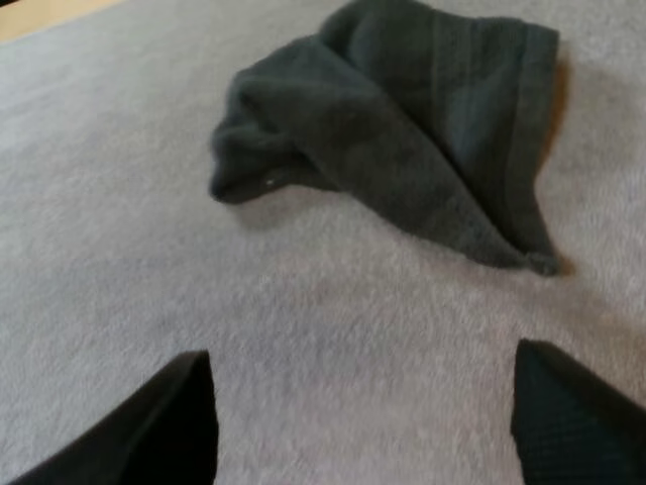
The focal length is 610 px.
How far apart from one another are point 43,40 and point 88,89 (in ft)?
0.364

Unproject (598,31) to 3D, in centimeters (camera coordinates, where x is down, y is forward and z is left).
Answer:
(-13.4, 37.6, -16.3)

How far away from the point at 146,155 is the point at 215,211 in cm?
9.2

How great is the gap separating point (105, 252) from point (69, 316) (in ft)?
0.169

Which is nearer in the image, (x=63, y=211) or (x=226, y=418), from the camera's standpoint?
(x=226, y=418)

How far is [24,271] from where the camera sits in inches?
18.53

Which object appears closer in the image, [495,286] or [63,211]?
[495,286]

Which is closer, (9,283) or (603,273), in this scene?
(603,273)

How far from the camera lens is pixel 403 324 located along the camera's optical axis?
33.7 centimetres

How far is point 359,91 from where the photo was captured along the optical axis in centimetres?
36.6

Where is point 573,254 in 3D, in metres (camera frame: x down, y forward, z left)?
(0.001, 0.321, -0.127)

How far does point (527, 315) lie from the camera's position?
315mm

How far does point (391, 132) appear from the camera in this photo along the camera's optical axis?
35.3 centimetres

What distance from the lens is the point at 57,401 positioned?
1.329ft

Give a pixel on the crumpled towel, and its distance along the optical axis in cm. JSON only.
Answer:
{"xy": [404, 151], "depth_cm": 34.9}

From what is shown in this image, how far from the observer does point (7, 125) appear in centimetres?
56.1

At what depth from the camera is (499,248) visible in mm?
326

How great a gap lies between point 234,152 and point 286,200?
4.6 cm
